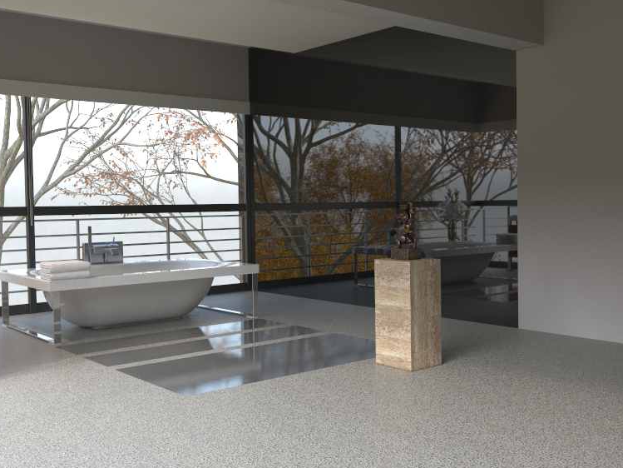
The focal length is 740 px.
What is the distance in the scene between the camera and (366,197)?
7536 mm

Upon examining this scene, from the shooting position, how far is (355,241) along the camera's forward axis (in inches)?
303

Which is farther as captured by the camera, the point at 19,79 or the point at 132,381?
the point at 19,79

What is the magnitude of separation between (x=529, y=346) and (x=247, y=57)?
537 centimetres

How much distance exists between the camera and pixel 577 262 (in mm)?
5650

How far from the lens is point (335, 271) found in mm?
7970

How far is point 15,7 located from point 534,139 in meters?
4.52

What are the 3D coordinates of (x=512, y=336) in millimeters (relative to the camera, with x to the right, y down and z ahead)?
(1596, 808, 5781)

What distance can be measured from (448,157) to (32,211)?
4192mm

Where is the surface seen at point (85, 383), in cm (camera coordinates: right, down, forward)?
(-137, 91, 458)

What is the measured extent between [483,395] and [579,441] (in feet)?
2.81

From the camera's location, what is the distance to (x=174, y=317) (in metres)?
7.02

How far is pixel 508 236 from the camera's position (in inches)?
242

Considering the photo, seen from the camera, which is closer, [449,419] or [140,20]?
[449,419]

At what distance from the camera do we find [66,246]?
920cm

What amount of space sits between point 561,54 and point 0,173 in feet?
57.0

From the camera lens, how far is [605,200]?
5446 mm

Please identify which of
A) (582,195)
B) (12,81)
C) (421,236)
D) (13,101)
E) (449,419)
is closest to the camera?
(449,419)

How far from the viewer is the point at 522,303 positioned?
19.9ft

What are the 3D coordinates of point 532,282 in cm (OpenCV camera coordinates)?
(182, 40, 599)

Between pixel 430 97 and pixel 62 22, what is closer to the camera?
pixel 430 97

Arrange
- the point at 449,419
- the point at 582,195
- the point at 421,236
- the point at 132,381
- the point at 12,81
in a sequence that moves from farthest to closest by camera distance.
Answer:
the point at 12,81 > the point at 421,236 > the point at 582,195 > the point at 132,381 > the point at 449,419

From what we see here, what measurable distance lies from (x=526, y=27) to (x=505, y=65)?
0.49 m
